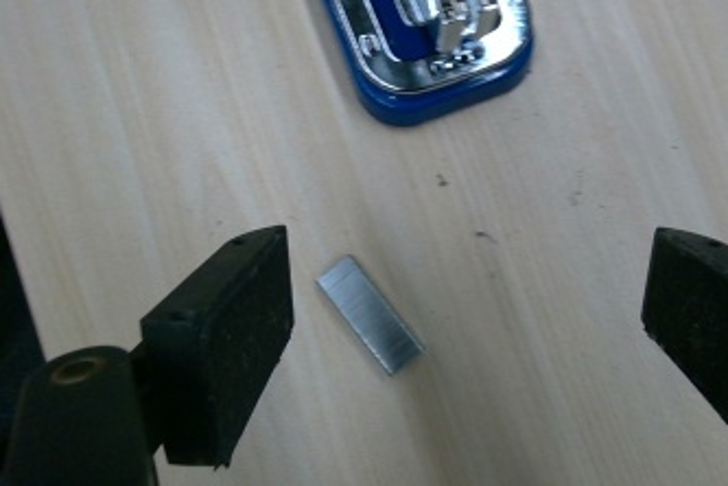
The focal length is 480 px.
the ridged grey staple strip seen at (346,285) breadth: 1 centimeter
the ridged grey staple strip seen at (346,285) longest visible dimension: 3 centimeters
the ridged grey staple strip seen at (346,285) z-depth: 14 centimeters
